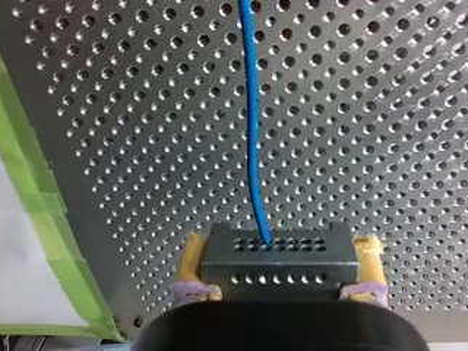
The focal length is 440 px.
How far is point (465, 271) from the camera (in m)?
0.45
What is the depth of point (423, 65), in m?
0.32
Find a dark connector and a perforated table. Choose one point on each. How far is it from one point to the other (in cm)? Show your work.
Dark connector: pixel (278, 265), depth ≈ 10.9 cm
Perforated table: pixel (438, 146), depth ≈ 36.1 cm
Difference in the image plane ≈ 14.2 cm
Depth difference = 36.1 - 10.9 = 25.2 cm
Straight-line distance = √(difference in the image plane² + depth difference²) = √(14.2² + 25.2²) = 28.9 cm
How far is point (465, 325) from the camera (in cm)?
50.2
